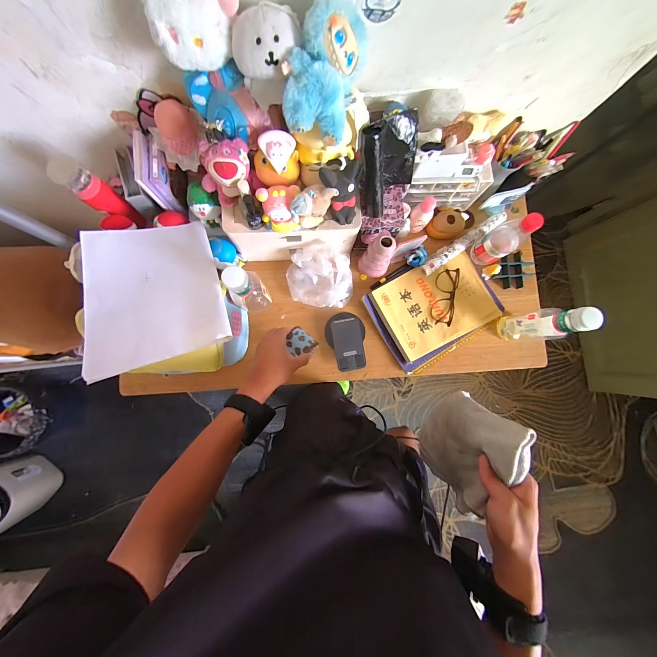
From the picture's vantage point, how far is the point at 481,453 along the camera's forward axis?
1.145 ft

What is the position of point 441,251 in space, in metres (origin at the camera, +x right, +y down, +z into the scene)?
(0.268, -0.183, 0.657)

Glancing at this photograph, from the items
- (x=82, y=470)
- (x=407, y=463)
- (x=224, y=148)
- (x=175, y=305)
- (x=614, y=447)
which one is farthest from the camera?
(x=614, y=447)

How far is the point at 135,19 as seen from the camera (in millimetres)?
345

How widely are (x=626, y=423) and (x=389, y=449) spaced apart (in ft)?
6.047

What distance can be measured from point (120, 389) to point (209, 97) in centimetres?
60.1

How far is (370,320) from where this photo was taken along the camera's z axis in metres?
0.657

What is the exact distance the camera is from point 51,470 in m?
1.246

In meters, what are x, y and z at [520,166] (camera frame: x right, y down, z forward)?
(0.414, -0.350, 0.598)

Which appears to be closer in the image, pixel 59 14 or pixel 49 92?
pixel 59 14

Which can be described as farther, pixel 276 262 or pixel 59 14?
pixel 276 262

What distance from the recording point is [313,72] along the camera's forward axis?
13.18 inches

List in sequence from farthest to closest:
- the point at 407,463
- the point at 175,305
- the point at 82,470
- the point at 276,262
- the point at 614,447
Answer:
the point at 614,447, the point at 82,470, the point at 276,262, the point at 407,463, the point at 175,305

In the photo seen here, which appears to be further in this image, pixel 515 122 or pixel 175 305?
pixel 515 122

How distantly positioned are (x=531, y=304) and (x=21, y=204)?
1250 millimetres

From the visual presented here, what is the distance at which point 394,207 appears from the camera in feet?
1.794

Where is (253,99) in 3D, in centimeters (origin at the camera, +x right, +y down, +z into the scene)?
(-10.6, -32.1, 38.8)

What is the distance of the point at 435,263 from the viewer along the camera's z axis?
0.637m

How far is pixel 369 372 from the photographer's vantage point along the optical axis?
0.656m

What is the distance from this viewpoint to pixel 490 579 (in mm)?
317

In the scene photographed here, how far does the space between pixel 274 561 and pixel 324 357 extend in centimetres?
47.1

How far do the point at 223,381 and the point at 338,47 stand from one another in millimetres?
626

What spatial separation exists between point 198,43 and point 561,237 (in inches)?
88.45
